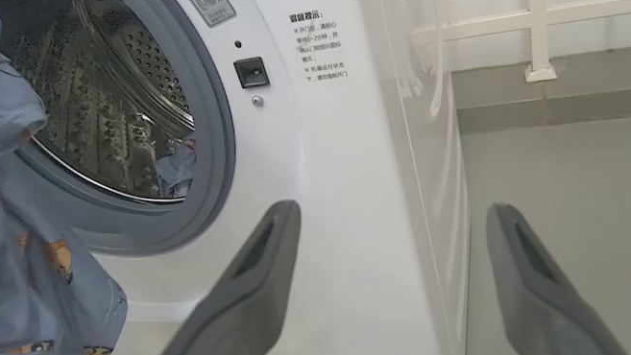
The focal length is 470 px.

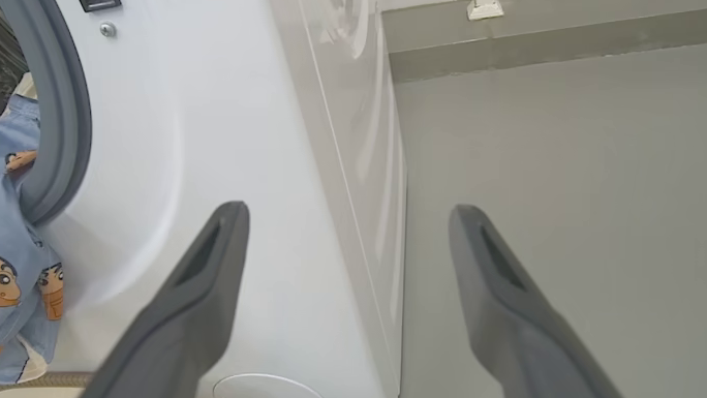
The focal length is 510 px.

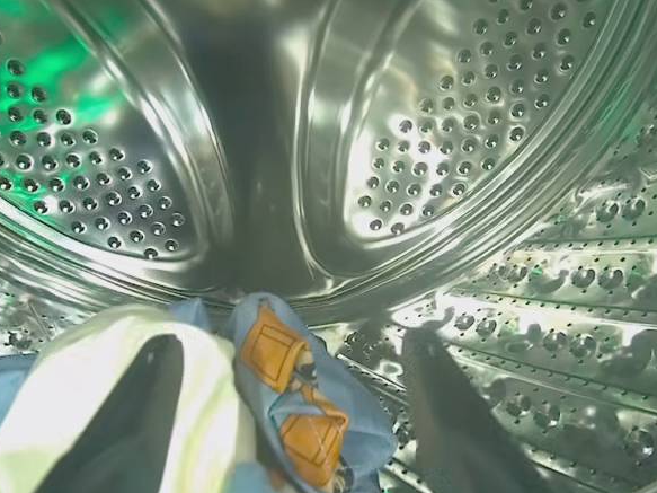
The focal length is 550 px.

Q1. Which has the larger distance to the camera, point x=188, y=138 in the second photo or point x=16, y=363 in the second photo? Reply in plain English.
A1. Farther: point x=16, y=363 in the second photo

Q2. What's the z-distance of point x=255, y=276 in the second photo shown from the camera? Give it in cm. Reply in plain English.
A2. Point x=255, y=276 in the second photo shown sits about 33.4 centimetres away.

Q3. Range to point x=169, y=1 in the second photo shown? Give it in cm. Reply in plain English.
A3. I'd estimate 21.6 centimetres.

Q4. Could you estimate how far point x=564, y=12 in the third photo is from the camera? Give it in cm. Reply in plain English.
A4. It's roughly 31.7 centimetres from the lens.

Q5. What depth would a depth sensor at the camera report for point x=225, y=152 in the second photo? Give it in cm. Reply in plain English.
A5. Depth: 26.9 centimetres.

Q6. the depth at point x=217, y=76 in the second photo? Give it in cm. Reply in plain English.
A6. Depth: 23.9 centimetres.

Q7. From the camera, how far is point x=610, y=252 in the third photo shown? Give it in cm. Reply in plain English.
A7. 31.9 centimetres.

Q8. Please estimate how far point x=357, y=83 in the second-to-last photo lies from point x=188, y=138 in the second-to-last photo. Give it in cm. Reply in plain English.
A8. Just about 17.1 centimetres.

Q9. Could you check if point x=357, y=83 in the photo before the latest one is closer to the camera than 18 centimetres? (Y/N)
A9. N

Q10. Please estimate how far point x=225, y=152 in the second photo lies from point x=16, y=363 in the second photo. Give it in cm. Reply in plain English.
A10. I'd say 26.8 centimetres.

